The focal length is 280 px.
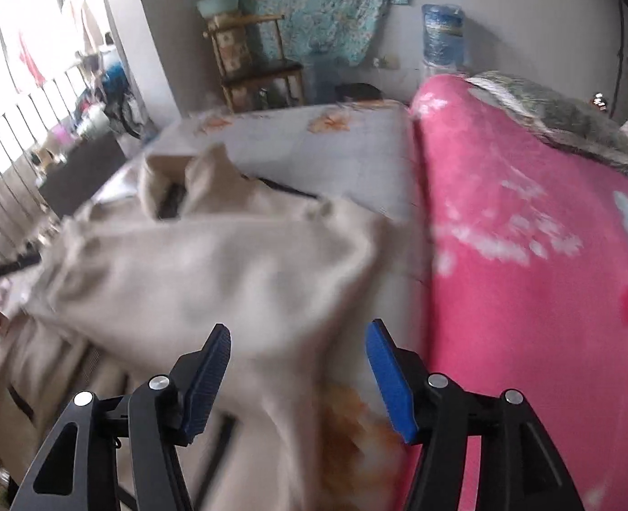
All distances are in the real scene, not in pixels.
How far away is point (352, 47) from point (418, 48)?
0.433 m

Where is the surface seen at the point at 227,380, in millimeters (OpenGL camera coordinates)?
(-60, -88, -175)

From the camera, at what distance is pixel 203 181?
0.324 metres

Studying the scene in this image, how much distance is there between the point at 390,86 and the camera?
62.77 inches

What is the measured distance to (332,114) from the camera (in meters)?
0.504

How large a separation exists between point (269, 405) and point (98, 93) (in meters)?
2.241

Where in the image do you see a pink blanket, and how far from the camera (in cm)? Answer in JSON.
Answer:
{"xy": [526, 268], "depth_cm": 19.3}

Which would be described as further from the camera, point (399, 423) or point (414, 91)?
point (414, 91)

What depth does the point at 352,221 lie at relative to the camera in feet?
0.870

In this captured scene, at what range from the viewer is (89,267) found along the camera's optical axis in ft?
0.911

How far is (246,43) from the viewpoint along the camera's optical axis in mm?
1468

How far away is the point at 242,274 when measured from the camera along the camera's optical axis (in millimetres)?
246

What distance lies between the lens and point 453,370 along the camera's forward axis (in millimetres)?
173

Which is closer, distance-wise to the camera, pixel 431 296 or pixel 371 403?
pixel 371 403

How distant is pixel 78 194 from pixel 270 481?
1.722m

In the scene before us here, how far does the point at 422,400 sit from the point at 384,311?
0.476ft

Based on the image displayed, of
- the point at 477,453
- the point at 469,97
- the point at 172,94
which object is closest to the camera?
the point at 477,453

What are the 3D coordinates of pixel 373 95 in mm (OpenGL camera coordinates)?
(340, 880, -1336)

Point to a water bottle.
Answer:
(442,32)
